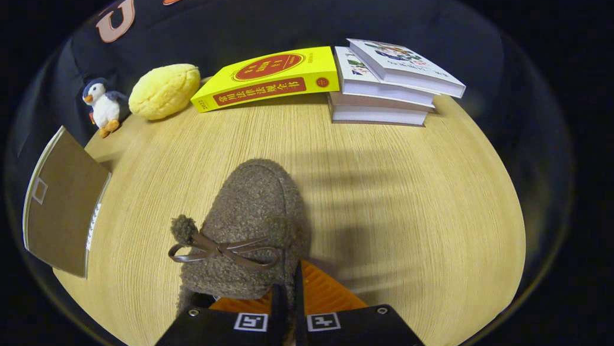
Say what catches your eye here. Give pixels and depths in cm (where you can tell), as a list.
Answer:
- yellow plush bun [165, 90]: 27.5 cm
- brown fuzzy shoe [250, 230]: 12.1 cm
- penguin toy [103, 106]
- thin brown bow [223, 251]: 10.4 cm
- yellow book [268, 78]: 26.7 cm
- storage box [64, 200]

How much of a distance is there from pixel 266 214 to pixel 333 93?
0.228 meters

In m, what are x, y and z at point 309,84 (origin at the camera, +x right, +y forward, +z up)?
(0.006, 0.269, 0.155)

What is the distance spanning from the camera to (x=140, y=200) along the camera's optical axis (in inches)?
8.45

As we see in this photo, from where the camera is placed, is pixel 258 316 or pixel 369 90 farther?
pixel 369 90

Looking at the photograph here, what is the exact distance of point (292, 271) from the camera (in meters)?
0.110

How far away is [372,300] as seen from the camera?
0.432ft

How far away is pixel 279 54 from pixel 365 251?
433 mm

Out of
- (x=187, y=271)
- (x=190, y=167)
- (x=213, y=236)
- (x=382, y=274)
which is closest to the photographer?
(x=187, y=271)

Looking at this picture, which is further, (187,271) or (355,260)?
(355,260)

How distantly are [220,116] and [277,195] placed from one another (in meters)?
0.252

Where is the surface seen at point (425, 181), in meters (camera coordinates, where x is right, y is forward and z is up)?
(0.145, 0.206, -0.009)

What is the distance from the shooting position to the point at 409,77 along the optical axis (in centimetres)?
21.5

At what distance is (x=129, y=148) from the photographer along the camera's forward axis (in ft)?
0.966

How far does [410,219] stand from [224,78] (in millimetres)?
406

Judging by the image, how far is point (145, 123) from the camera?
34.4 cm

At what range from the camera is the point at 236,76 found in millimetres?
306

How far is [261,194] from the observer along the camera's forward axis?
143mm
